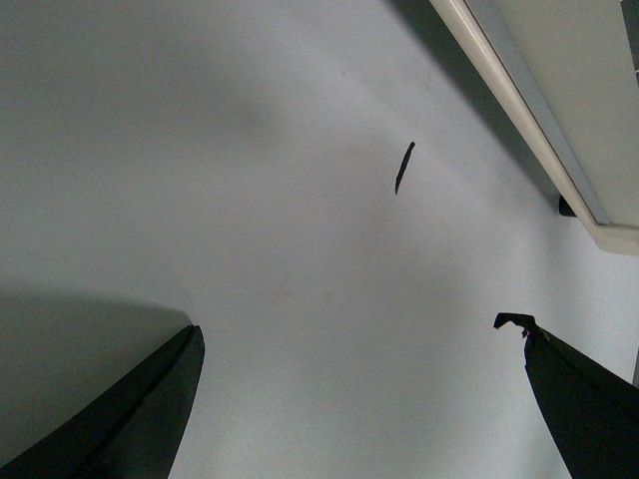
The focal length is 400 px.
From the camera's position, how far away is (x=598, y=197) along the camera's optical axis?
0.698 ft

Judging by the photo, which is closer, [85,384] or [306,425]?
[85,384]

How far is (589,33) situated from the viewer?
117 millimetres

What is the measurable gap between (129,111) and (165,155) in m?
0.012

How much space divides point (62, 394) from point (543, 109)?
0.183 meters

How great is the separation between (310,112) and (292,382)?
85 millimetres

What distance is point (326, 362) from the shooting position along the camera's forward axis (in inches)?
5.38

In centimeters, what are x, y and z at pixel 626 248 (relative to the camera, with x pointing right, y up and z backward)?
(19.2, -0.2, -24.6)

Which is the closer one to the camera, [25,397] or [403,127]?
[25,397]

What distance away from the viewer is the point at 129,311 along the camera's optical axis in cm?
9.3

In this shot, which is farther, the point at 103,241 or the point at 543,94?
the point at 543,94

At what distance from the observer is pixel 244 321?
113 millimetres

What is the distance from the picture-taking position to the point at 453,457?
8.01 inches

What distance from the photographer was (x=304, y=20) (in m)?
0.119

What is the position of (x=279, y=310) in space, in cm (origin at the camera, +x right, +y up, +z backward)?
(-1.2, -2.0, -12.1)

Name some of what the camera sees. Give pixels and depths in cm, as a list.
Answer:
- oven (559, 89): 14.4 cm

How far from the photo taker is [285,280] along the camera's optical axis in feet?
0.401

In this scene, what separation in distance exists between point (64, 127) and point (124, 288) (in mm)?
37
